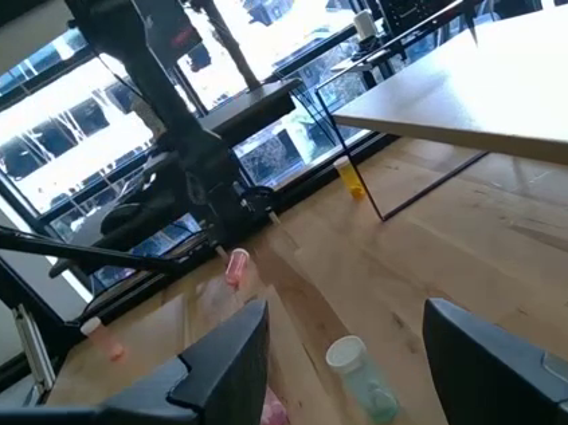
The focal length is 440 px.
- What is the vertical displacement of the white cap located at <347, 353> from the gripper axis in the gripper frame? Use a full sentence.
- Relative to where the jaws point in the wrist view, the white cap located at <347, 353> is 11.2 centimeters down.
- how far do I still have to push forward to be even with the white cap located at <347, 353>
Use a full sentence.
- In the gripper's forward direction, the gap from the tips to the white cap located at <347, 353> measures 14.5 centimeters.
